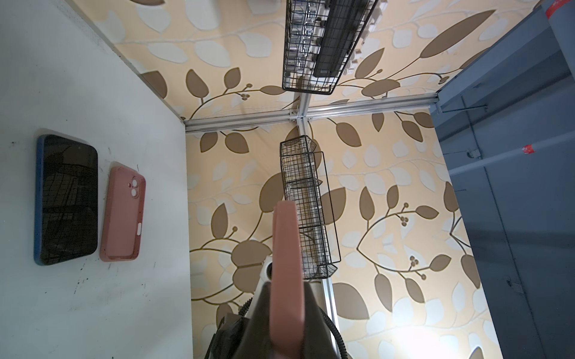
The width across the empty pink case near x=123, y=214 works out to 71 mm.
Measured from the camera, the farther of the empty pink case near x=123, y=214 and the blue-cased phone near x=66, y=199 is the empty pink case.
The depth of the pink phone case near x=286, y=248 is 78 mm.
